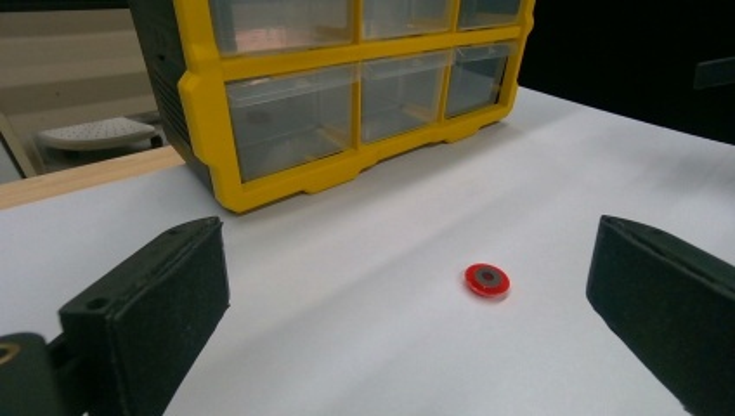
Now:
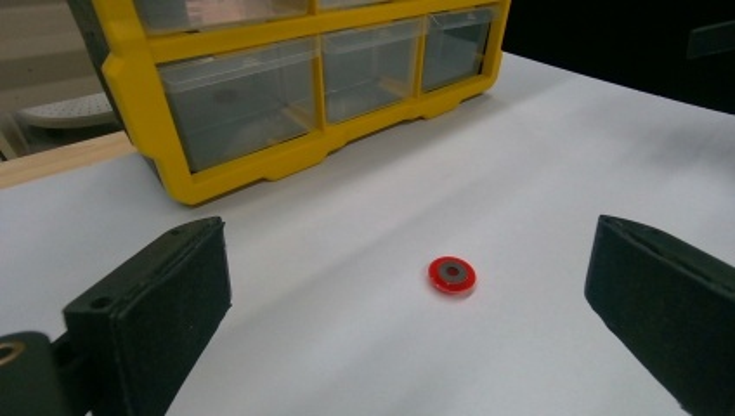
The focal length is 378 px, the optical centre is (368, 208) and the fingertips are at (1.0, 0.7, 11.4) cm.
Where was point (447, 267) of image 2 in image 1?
[482, 272]
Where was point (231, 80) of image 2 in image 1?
[282, 99]
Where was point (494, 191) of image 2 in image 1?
[519, 207]
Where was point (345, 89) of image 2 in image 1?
[373, 113]
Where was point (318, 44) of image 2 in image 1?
[358, 70]
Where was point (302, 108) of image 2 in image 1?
[337, 128]
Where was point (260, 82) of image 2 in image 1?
[296, 105]
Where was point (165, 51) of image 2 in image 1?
[234, 70]
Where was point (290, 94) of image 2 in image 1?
[324, 116]
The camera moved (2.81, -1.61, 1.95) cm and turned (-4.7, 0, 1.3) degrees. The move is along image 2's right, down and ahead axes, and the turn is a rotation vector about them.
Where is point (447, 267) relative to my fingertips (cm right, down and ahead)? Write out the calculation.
Same point in image 1: (482, 272)
Lens distortion: small
Corrected for the turn = (482, 272) rotated by (4.7, 0, -1.3) degrees = (482, 238)
Shift in x = 482 - 447 = 35 px
Pixels from centre = 482 - 368 = 114 px
Depth = (focal length * move right - pixels from centre * move ahead) / shift = (378 * 2.81 - 114 * 1.95) / 35 = (1062.18 - 222.3) / 35 = 839.88 / 35 = 24.0 cm
Right of the camera = (x - centre x) * depth / focal length = (447 - 368) * 24.0 / 378 = 5.0 cm
Down from the camera = (y - centre y) * depth / focal length = (267 - 208) * 24.0 / 378 = 3.7 cm
From the fingertips = (right, down, depth) - fingertips = (5.0, 3.7, 24.0) - (1.0, 0.7, 11.4) = (4.0, 3.0, 12.6) cm
Between the fingers? no
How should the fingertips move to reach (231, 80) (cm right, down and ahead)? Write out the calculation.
Same point in image 1: (282, 99)
Lens distortion: small
Corrected for the turn = (282, 99) rotated by (4.7, 0, -1.3) degrees = (277, 67)
Shift in x = 277 - 231 = 46 px
Pixels from centre = 277 - 368 = -91 px
Depth = (focal length * move right - pixels from centre * move ahead) / shift = (378 * 2.81 - (-91) * 1.95) / 46 = (1062.18 - (-177.45)) / 46 = 1239.63 / 46 = 26.9 cm
Right of the camera = (x - centre x) * depth / focal length = (231 - 368) * 26.9 / 378 = -9.7 cm
Down from the camera = (y - centre y) * depth / focal length = (80 - 208) * 26.9 / 378 = -9.1 cm
From the fingertips = (right, down, depth) - fingertips = (-9.7, -9.1, 26.9) - (1.0, 0.7, 11.4) = (-10.7, -9.8, 15.5) cm
Between the fingers? no
